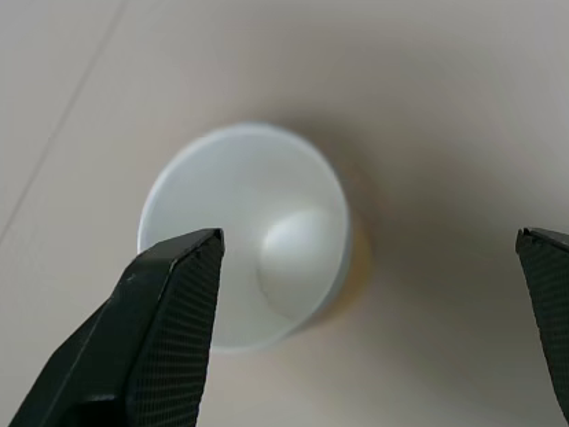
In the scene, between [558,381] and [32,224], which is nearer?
[558,381]

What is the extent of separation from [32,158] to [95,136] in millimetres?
51

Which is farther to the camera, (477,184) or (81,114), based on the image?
(81,114)

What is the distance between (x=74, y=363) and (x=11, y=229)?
0.323 m

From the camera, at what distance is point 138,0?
33.9cm

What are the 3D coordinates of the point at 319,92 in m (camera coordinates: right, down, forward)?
(0.018, -0.062, 0.277)

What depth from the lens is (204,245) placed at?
91 mm

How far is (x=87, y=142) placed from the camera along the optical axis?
1.107 feet

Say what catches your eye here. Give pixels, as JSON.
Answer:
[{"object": "cup", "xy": [246, 234]}]

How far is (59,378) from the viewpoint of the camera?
0.063 m

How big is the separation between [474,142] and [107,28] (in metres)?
0.239

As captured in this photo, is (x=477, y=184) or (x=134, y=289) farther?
(x=477, y=184)

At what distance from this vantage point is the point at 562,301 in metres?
0.085

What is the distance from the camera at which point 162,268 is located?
0.078 m

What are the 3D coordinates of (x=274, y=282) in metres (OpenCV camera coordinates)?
(-0.005, 0.032, 0.252)

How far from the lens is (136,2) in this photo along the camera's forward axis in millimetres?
339

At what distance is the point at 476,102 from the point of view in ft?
0.804
